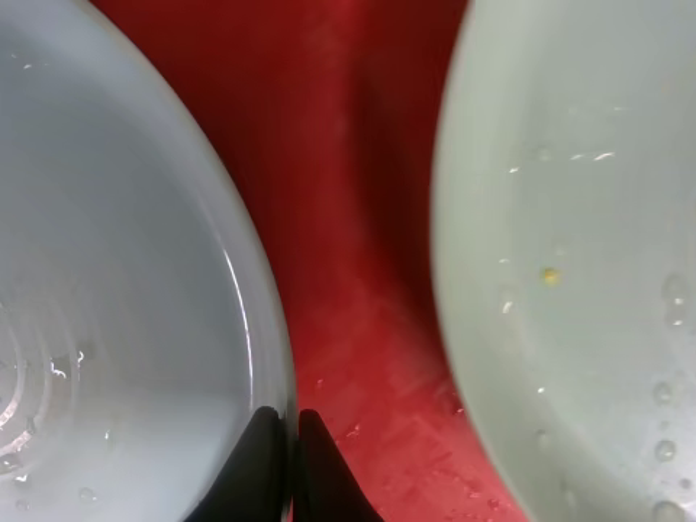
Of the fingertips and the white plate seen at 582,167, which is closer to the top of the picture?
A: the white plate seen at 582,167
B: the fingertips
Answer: A
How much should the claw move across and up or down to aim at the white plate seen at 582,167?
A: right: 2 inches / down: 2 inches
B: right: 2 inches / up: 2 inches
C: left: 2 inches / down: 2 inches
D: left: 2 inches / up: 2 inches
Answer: B
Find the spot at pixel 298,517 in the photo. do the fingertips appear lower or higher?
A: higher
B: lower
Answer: A
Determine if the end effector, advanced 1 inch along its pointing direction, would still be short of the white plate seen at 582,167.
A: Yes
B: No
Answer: B
